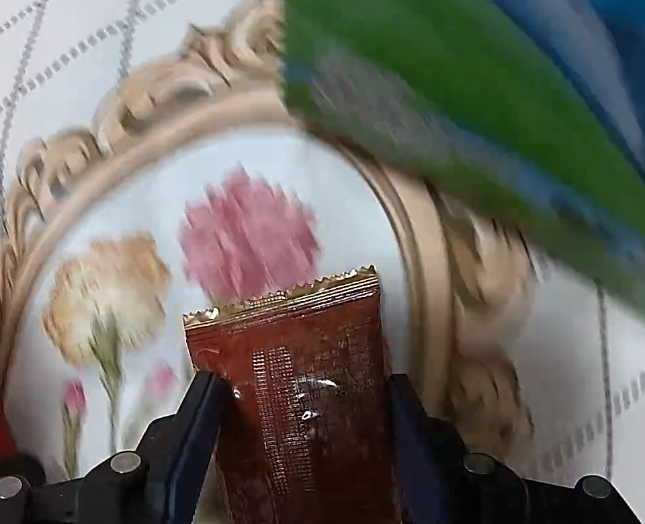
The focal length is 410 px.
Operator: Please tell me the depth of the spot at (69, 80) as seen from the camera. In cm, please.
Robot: approximately 14.3 cm
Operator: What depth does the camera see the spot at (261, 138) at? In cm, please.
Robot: approximately 13.8 cm
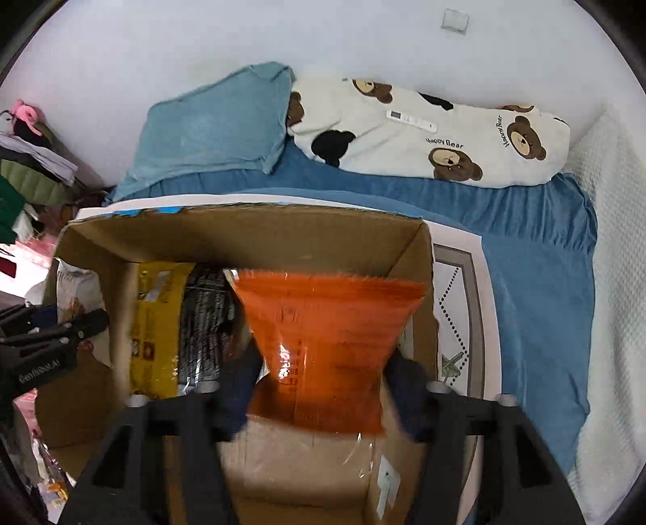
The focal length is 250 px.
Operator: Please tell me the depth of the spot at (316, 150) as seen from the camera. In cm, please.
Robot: approximately 68.0 cm
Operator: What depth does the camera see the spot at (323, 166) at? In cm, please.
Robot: approximately 69.5 cm
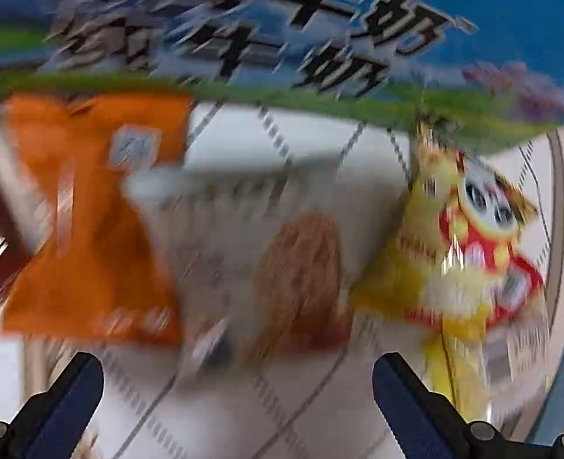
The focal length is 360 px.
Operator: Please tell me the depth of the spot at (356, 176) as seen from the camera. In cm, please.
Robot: approximately 16.9 cm
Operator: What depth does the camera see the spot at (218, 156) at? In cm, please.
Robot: approximately 14.9 cm
